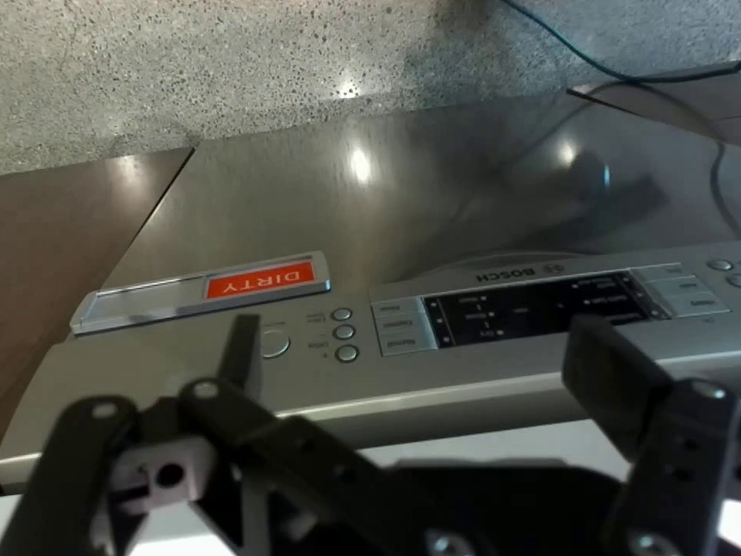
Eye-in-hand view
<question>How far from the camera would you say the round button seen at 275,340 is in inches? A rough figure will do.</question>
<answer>13</answer>
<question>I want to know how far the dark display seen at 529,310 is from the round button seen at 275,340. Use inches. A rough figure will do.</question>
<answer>6</answer>
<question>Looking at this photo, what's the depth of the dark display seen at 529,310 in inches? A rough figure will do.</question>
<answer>12</answer>
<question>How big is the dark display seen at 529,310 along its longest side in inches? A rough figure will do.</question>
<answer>5</answer>
